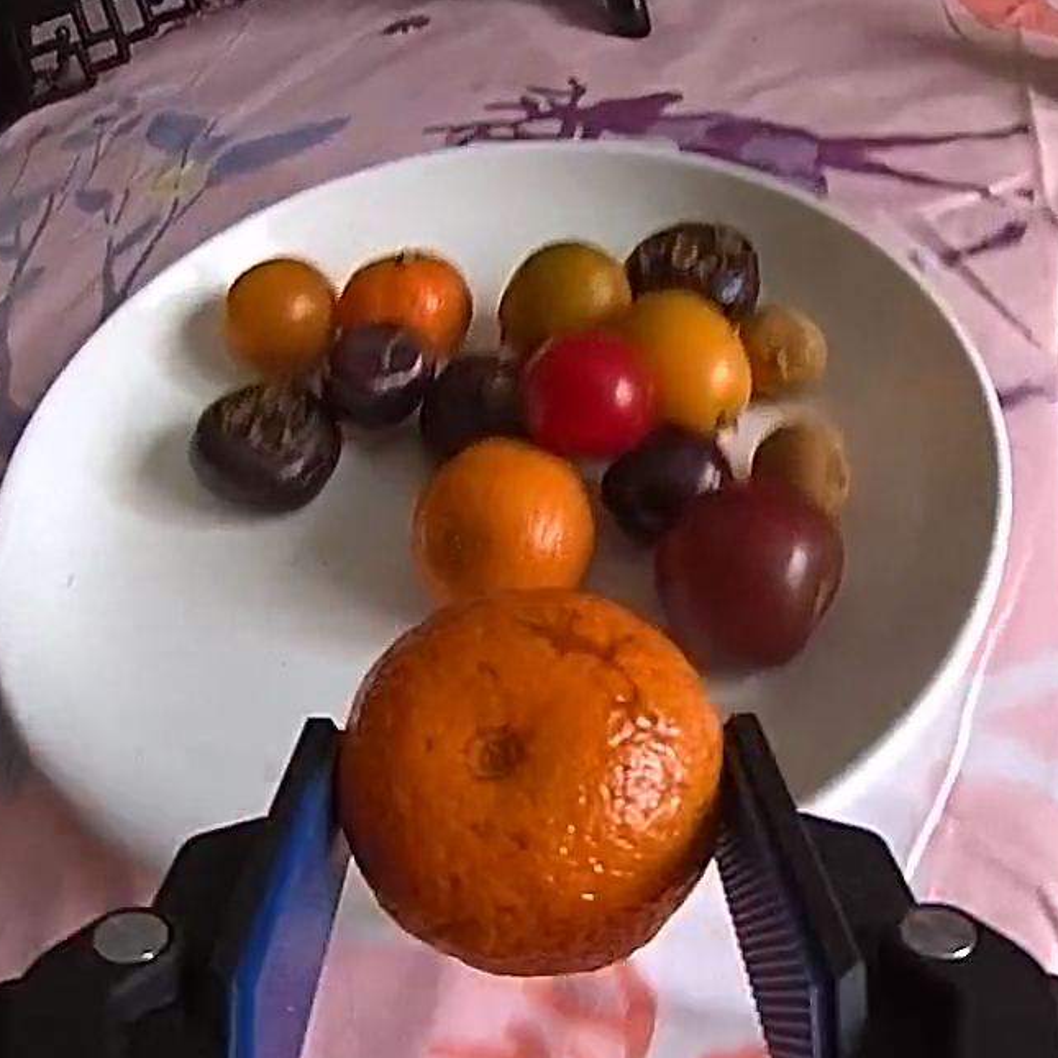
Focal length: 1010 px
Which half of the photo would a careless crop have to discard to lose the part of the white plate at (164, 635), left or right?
left
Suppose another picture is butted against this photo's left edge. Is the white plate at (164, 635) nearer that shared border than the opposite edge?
yes
